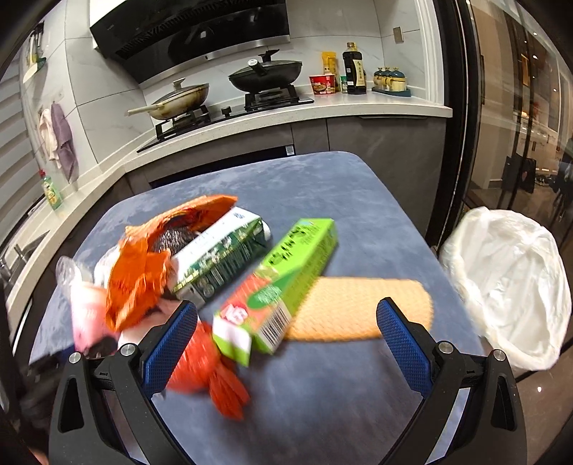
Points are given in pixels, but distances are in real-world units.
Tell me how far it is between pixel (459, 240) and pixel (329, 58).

~1.152 metres

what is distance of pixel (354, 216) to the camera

~0.285 metres

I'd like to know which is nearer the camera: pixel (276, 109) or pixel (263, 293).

pixel (263, 293)

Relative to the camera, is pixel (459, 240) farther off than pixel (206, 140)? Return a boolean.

false

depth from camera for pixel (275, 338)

~0.155 metres

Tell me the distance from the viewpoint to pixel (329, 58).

~0.858 metres

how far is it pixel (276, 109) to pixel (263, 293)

~0.710 metres

